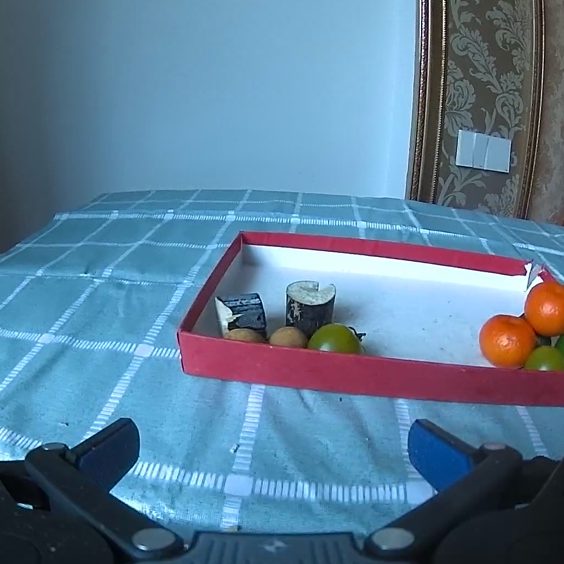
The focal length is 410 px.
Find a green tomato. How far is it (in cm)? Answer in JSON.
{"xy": [333, 338], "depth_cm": 25.3}
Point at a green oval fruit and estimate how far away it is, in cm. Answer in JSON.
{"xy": [546, 357], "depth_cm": 23.9}
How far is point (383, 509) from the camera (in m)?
0.182
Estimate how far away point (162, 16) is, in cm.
67.1
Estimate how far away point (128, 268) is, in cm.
41.0
